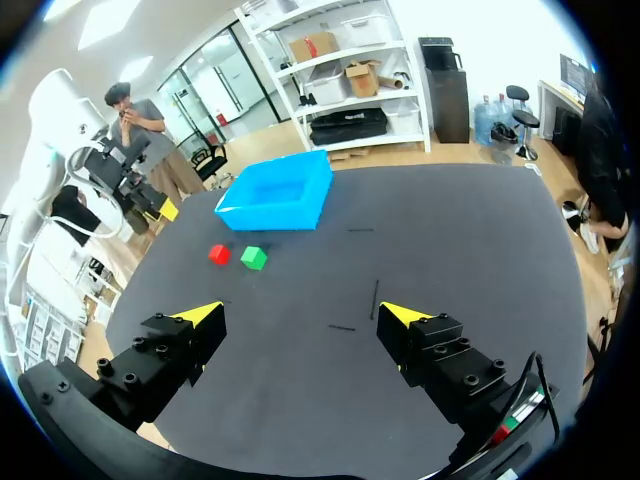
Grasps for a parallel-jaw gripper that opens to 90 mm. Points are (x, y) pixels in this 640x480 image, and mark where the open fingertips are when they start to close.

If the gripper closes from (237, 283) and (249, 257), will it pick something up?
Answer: No

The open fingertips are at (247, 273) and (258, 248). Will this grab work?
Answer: Yes

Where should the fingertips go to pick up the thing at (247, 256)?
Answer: [[247, 276], [266, 246]]

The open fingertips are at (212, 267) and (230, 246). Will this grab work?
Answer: Yes

